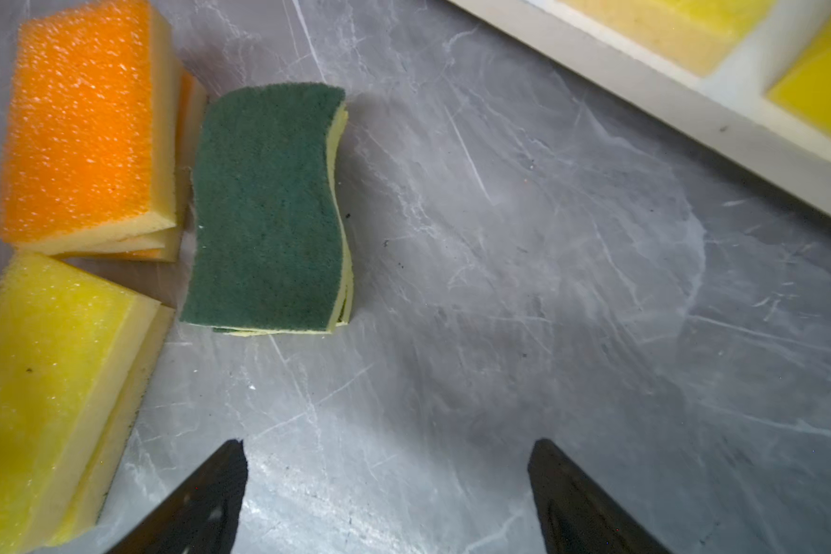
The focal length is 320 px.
To slide the yellow sponge at (45, 359) until it touches the green-topped sponge at (272, 272), which way, right or left, must the yellow sponge at (45, 359) be pushed as seen in the image?

right

Suppose a haze effect is added that grows stronger toward the bottom of the picture; which of the green-topped sponge at (272, 272) or the yellow sponge at (45, 359) looks hazier?

the yellow sponge

A curtain is lowered over the photo from its top edge. Which of the yellow sponge at (45, 359) or the green-topped sponge at (272, 272) gets covered first?

the green-topped sponge

From the camera's view, to catch the yellow sponge at (45, 359) before it topples sideways into the green-topped sponge at (272, 272), put the support on its left or right side?

right

